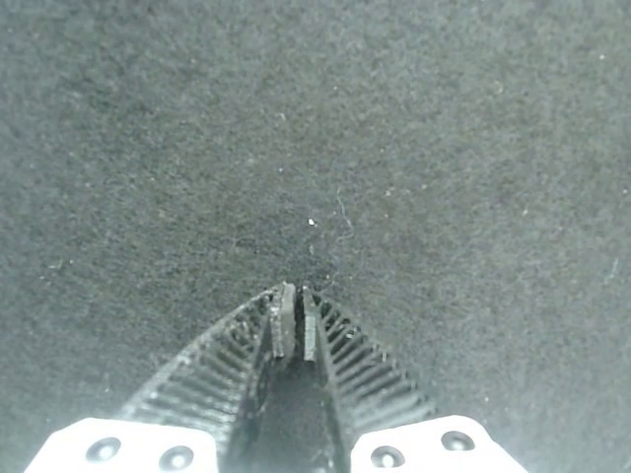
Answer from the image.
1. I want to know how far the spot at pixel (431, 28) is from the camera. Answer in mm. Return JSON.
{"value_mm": 103}
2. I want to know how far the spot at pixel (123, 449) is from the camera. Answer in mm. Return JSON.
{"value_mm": 79}
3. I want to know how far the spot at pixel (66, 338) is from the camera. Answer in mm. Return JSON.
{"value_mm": 121}
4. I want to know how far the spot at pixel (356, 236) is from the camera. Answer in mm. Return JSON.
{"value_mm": 115}
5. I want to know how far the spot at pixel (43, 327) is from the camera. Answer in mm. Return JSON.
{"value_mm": 121}
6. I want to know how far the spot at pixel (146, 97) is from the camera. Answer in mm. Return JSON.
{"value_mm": 112}
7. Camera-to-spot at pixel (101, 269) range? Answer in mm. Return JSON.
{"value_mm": 119}
